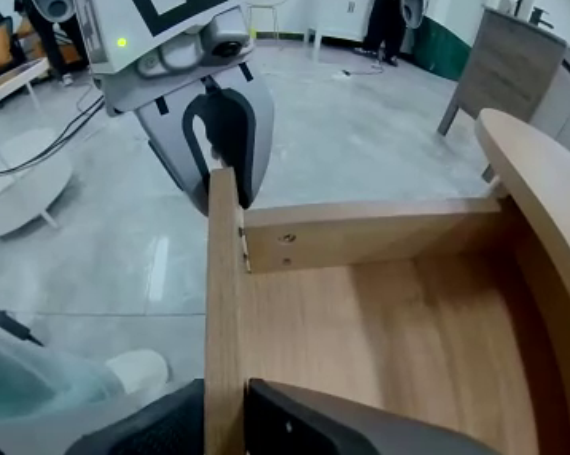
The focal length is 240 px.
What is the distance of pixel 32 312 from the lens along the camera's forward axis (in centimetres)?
37.9

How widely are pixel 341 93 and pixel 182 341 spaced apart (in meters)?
1.661

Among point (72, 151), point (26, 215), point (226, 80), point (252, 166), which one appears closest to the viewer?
point (226, 80)

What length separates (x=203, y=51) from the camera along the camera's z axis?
0.422 feet

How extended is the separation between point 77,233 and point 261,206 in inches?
23.00

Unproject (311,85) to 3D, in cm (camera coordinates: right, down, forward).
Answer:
(20.2, -94.8, 155.5)

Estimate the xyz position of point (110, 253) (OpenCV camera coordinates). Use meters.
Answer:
(-0.469, 0.060, 0.539)

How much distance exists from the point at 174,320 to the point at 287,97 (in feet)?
4.340

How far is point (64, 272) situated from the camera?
472 mm

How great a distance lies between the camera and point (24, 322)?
1.174 feet

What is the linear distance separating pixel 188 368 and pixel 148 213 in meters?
0.468

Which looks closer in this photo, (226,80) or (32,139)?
(226,80)

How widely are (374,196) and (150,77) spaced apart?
2.699 ft

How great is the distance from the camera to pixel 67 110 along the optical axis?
116.3 cm

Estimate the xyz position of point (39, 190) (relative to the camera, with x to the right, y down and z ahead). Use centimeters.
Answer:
(-73.0, -14.9, 50.0)

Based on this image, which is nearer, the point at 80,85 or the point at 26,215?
the point at 26,215

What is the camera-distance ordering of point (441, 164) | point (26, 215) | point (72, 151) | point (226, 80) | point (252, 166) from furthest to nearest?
1. point (441, 164)
2. point (72, 151)
3. point (26, 215)
4. point (252, 166)
5. point (226, 80)

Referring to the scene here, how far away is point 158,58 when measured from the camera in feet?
0.381

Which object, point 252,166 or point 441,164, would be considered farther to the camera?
point 441,164

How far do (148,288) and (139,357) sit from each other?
0.565 feet

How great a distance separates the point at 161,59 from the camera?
0.382ft

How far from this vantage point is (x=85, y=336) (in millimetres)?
386

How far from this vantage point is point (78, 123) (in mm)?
1016
